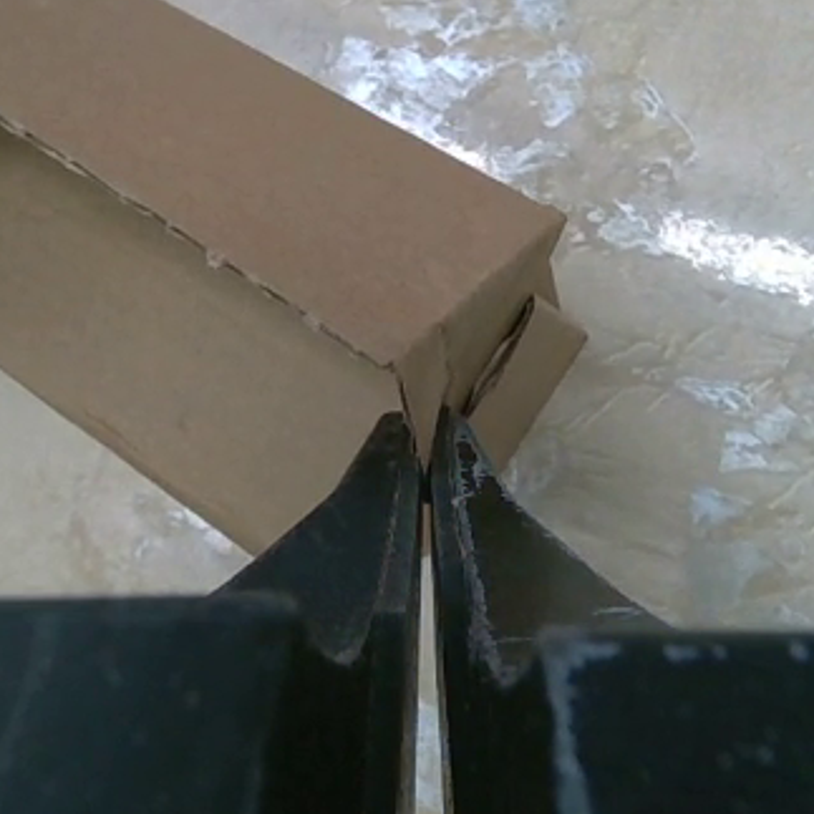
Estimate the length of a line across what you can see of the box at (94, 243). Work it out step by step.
True size ≈ 6.9 cm
Edges: (21, 380), (210, 27)
Apparent size = sqrt((210 - 21)^2 + (380 - 27)^2) = 400 px
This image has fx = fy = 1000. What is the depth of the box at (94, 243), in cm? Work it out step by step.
Depth = focal length * true size / apparent size = 1000 * 6.9 / 400 = 17.2 cm
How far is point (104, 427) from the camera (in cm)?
16.8
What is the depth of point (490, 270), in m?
0.13
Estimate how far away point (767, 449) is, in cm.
23.6
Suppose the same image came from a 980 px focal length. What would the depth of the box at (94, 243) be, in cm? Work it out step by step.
Depth = focal length * true size / apparent size = 980 * 6.9 / 400 = 16.9 cm
